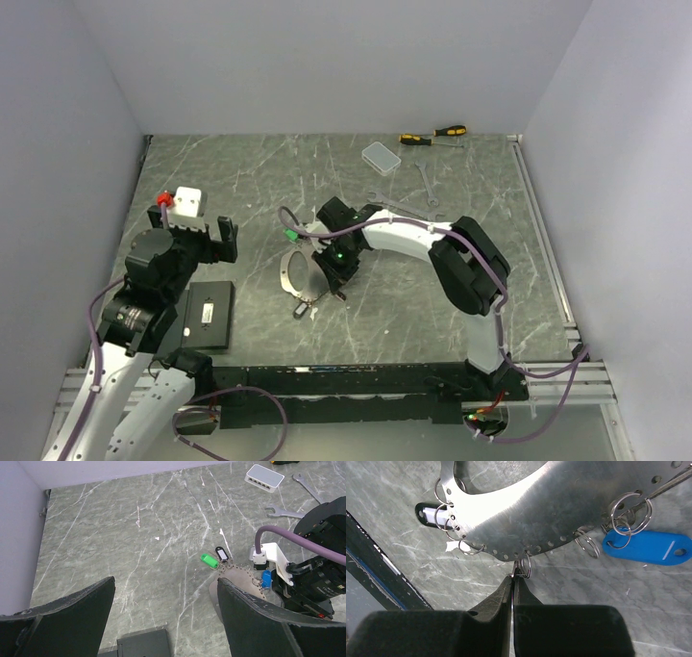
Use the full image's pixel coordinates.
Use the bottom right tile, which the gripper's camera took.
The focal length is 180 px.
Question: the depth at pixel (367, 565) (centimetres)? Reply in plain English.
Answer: Estimated at 25.4 centimeters.

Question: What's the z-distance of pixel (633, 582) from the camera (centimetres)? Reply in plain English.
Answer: Around 12.7 centimeters.

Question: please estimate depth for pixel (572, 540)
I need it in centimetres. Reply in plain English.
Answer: I'd estimate 12.4 centimeters.

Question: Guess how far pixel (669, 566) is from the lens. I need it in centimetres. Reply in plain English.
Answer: 11.3 centimeters, roughly.

